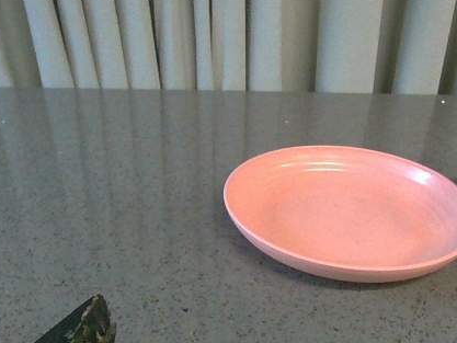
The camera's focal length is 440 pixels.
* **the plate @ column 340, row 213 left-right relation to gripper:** Right
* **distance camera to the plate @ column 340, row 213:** 36.0 cm
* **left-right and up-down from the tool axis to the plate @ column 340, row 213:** Right by 6.9 cm, down by 11.4 cm
